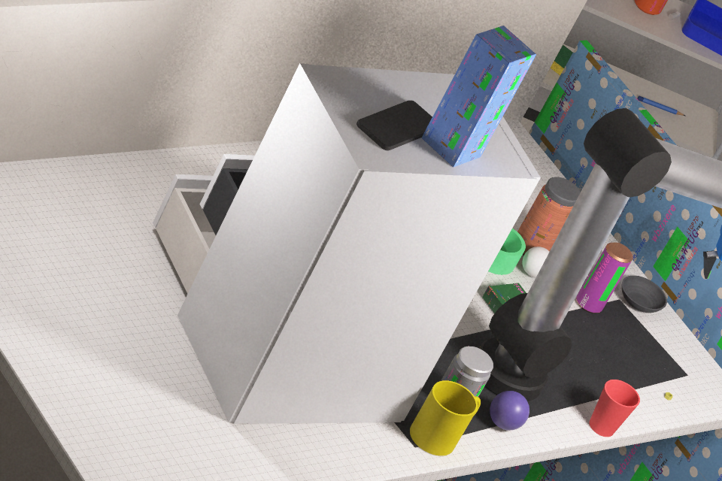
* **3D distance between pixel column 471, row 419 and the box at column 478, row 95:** 0.6 m
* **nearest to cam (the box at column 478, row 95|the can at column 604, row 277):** the box
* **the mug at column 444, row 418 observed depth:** 4.9 m
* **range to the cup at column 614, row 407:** 5.1 m
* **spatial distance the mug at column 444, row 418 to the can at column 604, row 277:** 0.6 m
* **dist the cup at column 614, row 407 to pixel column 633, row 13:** 1.5 m
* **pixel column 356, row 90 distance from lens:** 4.6 m
